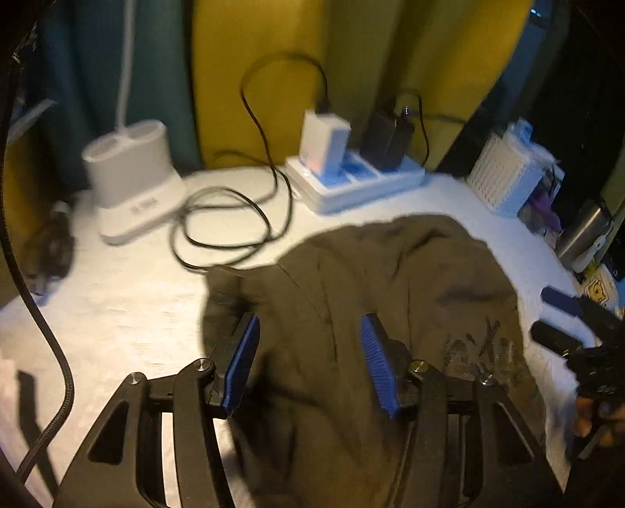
depth to the spot at [180, 360]: 13 centimetres
camera-nearest of the spot at [313, 281] and the spot at [432, 421]: the spot at [432, 421]
range delta the spot at [490, 213] minus the spot at [338, 186]: 8 centimetres
depth diff the spot at [221, 90] - the spot at [342, 405]: 6 centimetres
estimated 3D distance, the spot at [180, 360] to the spot at [490, 213]: 45 centimetres
